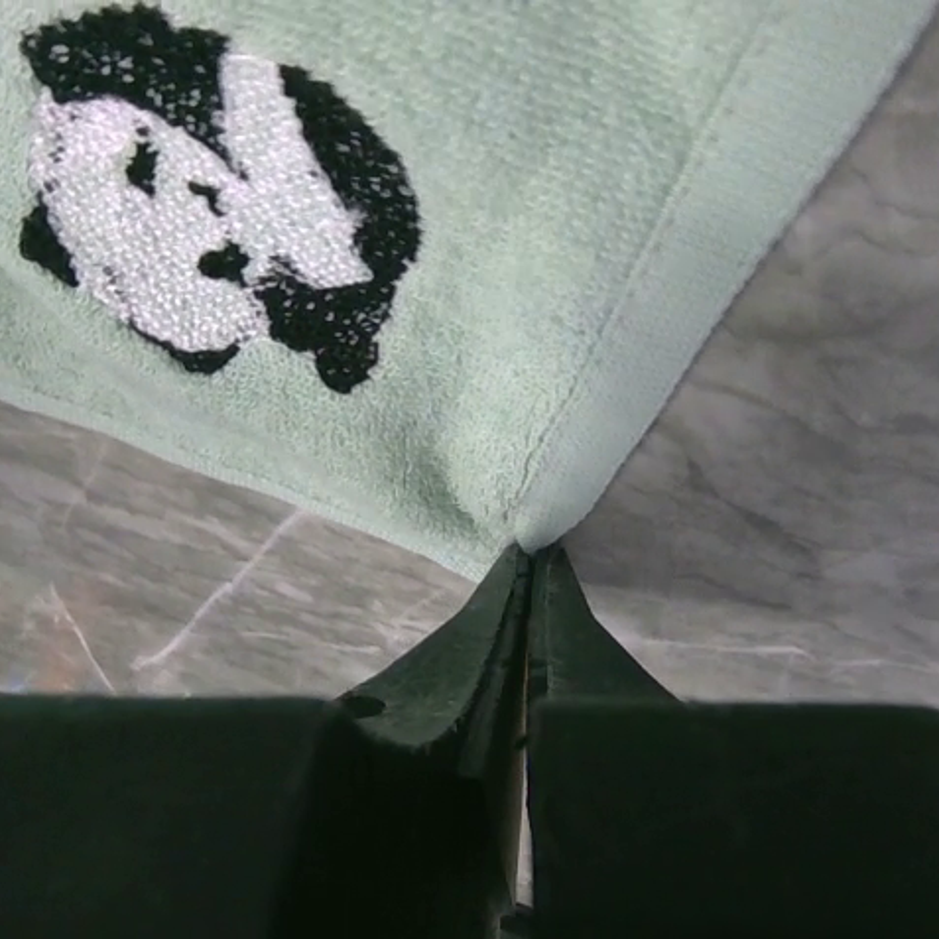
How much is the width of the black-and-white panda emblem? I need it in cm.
5.4

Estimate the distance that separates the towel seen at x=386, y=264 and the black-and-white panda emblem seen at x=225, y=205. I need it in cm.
2.4

